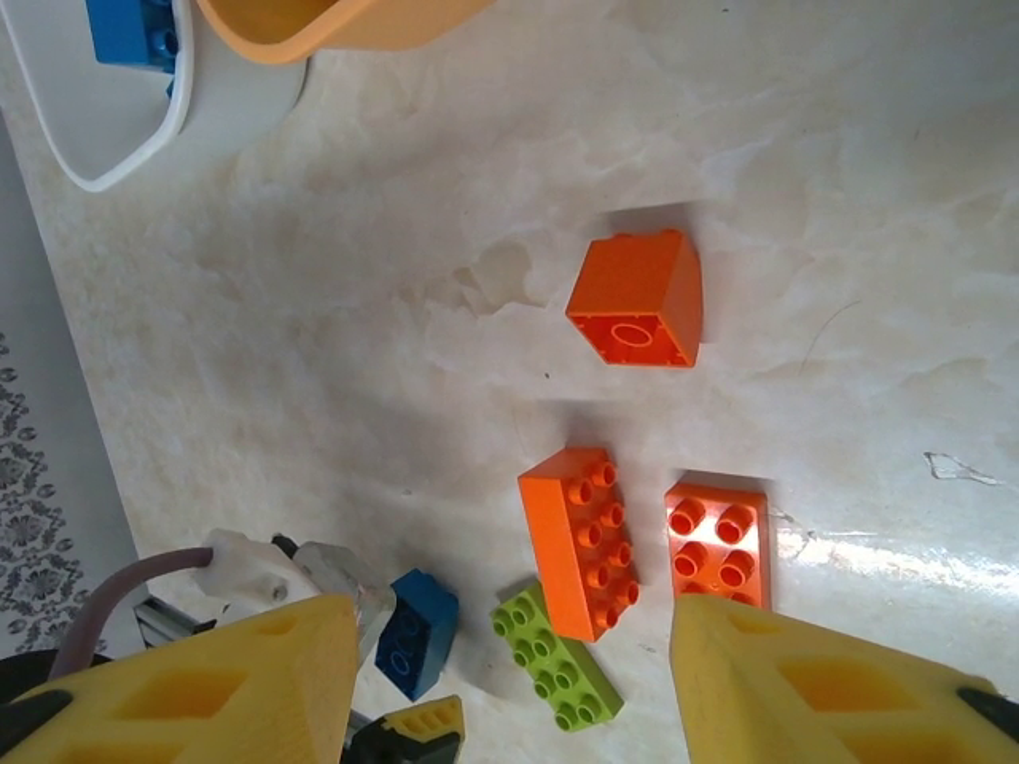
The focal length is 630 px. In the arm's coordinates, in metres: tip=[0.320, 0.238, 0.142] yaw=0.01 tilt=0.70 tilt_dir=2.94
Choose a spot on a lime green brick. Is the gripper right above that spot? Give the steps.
Lime green brick: at (554, 656)
Where the gripper would land: (784, 399)
Gap right in the image ≈ -0.076 m
Gap up in the image ≈ -0.132 m
Image right, in the arm's axes = (cos(yaw), sin(yaw)) = (cos(0.01), sin(0.01)) = (1.000, 0.010)
Image up, in the arm's axes = (-sin(yaw), cos(yaw)) = (-0.010, 1.000)
Move = gap right × image right + gap up × image up = -0.076 × (1.000, 0.010) + (-0.132) × (-0.010, 1.000) = (-0.075, -0.133) m
Target = tip + move = (0.320, 0.238) + (-0.075, -0.133) = (0.245, 0.105) m
Distance to move = √((-0.075)² + (-0.133)²) = 0.153 m
Lined up (within 0.02 m)? 0.153 ≥ 0.02, so no
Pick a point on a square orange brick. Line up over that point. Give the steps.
Square orange brick: at (637, 298)
Where the gripper would land: (784, 399)
Gap right in the image ≈ -0.037 m
Gap up in the image ≈ 0.030 m
Image right, in the arm's axes = (cos(yaw), sin(yaw)) = (cos(0.01), sin(0.01)) = (1.000, 0.010)
Image up, in the arm's axes = (-sin(yaw), cos(yaw)) = (-0.010, 1.000)
Move = gap right × image right + gap up × image up = -0.037 × (1.000, 0.010) + 0.030 × (-0.010, 1.000) = (-0.037, 0.030) m
Target = tip + move = (0.320, 0.238) + (-0.037, 0.030) = (0.283, 0.268) m
Distance to move = √((-0.037)² + 0.030²) = 0.048 m
Already lined up (within 0.02 m)? 0.048 ≥ 0.02, so no
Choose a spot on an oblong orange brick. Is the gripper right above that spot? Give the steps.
Oblong orange brick: at (578, 541)
Where the gripper would land: (784, 399)
Gap right in the image ≈ -0.054 m
Gap up in the image ≈ -0.057 m
Image right, in the arm's axes = (cos(yaw), sin(yaw)) = (cos(0.01), sin(0.01)) = (1.000, 0.010)
Image up, in the arm's axes = (-sin(yaw), cos(yaw)) = (-0.010, 1.000)
Move = gap right × image right + gap up × image up = -0.054 × (1.000, 0.010) + (-0.057) × (-0.010, 1.000) = (-0.053, -0.058) m
Target = tip + move = (0.320, 0.238) + (-0.053, -0.058) = (0.267, 0.180) m
Distance to move = √((-0.053)² + (-0.058)²) = 0.079 m
Lined up (within 0.02 m)? 0.079 ≥ 0.02, so no
